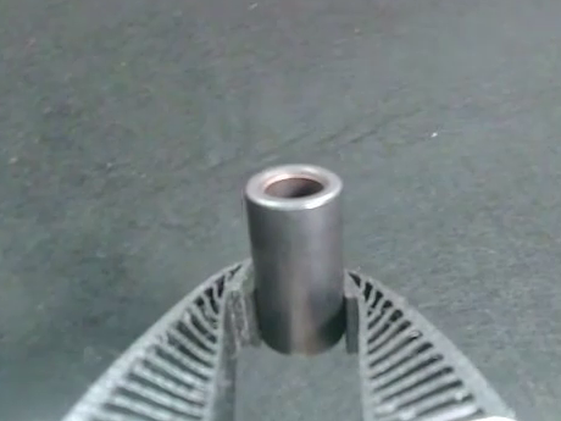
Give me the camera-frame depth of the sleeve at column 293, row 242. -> 0.109 metres.
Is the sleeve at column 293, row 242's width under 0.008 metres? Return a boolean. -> False
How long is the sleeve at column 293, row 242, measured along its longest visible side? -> 0.041 metres.
